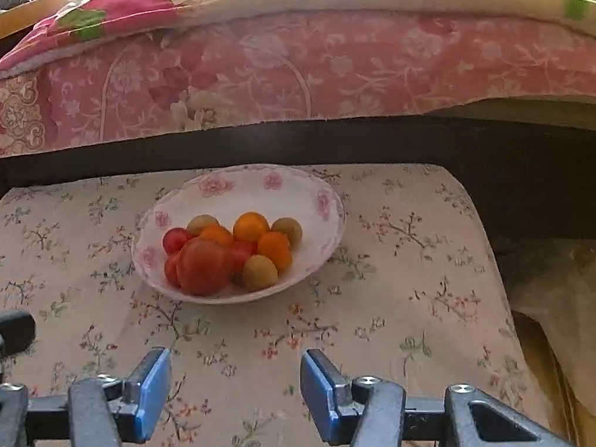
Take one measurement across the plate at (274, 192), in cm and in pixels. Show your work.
Actual size ~ 18.2 cm
Edge pixels: (132, 253), (345, 216)
Size in the image = sqrt((345 - 132)**2 + (253 - 216)**2) = 216 px
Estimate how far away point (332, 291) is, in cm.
33.6
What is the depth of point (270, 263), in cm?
32.3
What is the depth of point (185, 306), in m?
0.355
